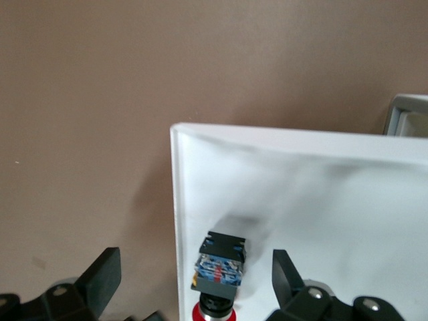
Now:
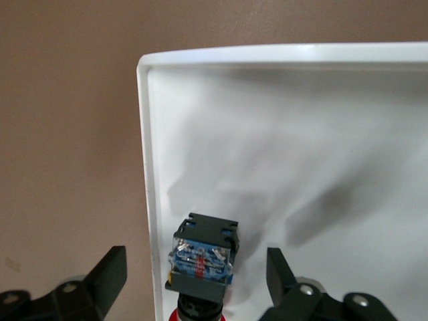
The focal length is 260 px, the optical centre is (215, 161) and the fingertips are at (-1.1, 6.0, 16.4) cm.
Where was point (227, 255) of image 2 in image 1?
[239, 266]
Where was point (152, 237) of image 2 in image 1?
[178, 249]
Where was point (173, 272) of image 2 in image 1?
[198, 277]
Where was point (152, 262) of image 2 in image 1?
[178, 268]
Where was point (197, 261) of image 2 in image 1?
[216, 270]
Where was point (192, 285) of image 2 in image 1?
[212, 287]
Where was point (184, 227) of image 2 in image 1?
[206, 244]
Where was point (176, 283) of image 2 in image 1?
[199, 285]
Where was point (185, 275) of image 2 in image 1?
[207, 279]
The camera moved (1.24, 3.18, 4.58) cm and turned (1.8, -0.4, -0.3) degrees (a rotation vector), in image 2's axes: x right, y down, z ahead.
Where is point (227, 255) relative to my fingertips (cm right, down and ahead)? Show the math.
Match in image 1: (239, 266)
Lens distortion: small
Corrected for the turn = (239, 266) rotated by (-1.8, 0.4, 0.3) degrees = (241, 276)
Parallax in y = 276 - 255 = 21 px
Pixels from centre = 276 - 161 = 115 px
Depth = (focal length * move down - pixels from centre * move ahead) / parallax = (260 * 3.18 - 115 * 4.58) / 21 = (826.8 - 526.7) / 21 = 300.1 / 21 = 14.3 cm
Right of the camera = (x - centre x) * depth / focal length = (227 - 215) * 14.3 / 260 = 0.7 cm
Down from the camera = (y - centre y) * depth / focal length = (255 - 161) * 14.3 / 260 = 5.2 cm
Offset = (right, down, depth) - fingertips = (0.7, 5.2, 14.3) - (-1.1, 6.0, 16.4) = (1.8, -0.8, -2.1) cm
Between the fingers? yes
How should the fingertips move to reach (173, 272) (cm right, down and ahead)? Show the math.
Match in image 1: (198, 277)
Lens distortion: small
Corrected for the turn = (198, 277) rotated by (-1.8, 0.4, 0.3) degrees = (199, 287)
Parallax in x = 199 - 173 = 26 px
Pixels from centre = 199 - 215 = -16 px
Depth = (focal length * move right - pixels from centre * move ahead) / parallax = (260 * 1.24 - (-16) * 4.58) / 26 = (322.4 - (-73.28)) / 26 = 395.68 / 26 = 15.2 cm
Right of the camera = (x - centre x) * depth / focal length = (173 - 215) * 15.2 / 260 = -2.5 cm
Down from the camera = (y - centre y) * depth / focal length = (272 - 161) * 15.2 / 260 = 6.5 cm
Offset = (right, down, depth) - fingertips = (-2.5, 6.5, 15.2) - (-1.1, 6.0, 16.4) = (-1.4, 0.5, -1.2) cm
Between the fingers? yes
